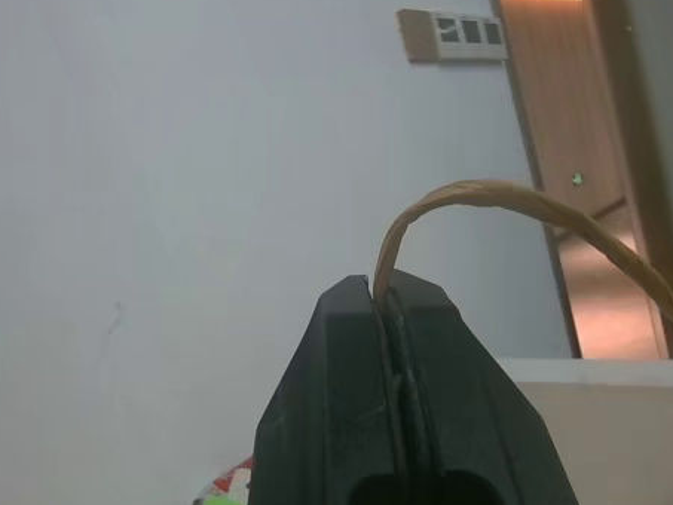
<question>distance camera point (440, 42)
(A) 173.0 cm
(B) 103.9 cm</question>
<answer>B</answer>
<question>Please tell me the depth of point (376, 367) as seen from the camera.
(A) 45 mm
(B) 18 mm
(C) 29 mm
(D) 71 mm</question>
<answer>D</answer>
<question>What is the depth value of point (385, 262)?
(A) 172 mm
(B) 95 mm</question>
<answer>B</answer>
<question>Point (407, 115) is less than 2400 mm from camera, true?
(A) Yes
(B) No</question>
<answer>A</answer>
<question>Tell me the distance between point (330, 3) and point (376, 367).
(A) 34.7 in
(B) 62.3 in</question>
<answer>A</answer>
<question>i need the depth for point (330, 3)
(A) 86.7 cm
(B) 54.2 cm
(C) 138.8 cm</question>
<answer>A</answer>
